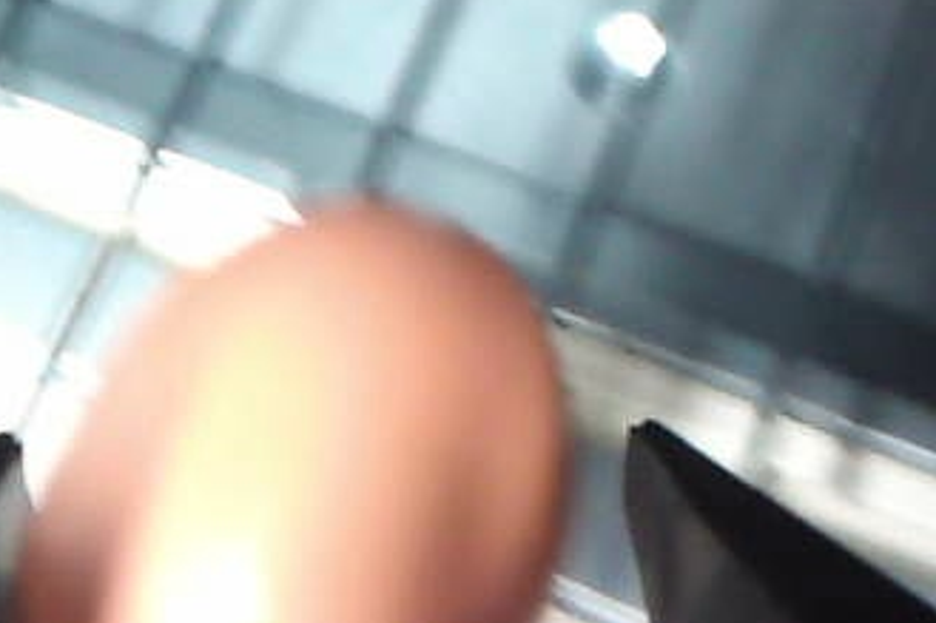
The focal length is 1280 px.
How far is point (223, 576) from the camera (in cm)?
9.5
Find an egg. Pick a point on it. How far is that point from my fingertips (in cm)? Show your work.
Where the fingertips would meet: pixel (334, 468), depth ≈ 12.3 cm
Egg: pixel (291, 541), depth ≈ 9.6 cm
Forward = object depth - fingertip depth = 9.6 - 12.3 = -2.7 cm
Right of the fingertips ≈ -0.3 cm
Down from the fingertips ≈ -0.1 cm
Distance = √(forward² + right² + down²) = √((-2.7)² + (-0.3)² + (-0.1)²) = 2.7 cm
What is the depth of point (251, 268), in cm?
11.5
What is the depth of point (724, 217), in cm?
20.6
